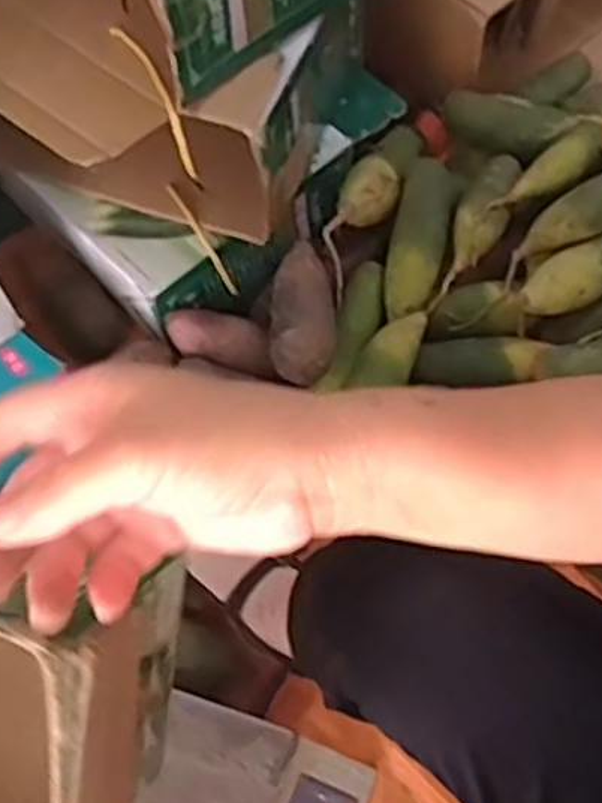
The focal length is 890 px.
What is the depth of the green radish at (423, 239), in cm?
93.6
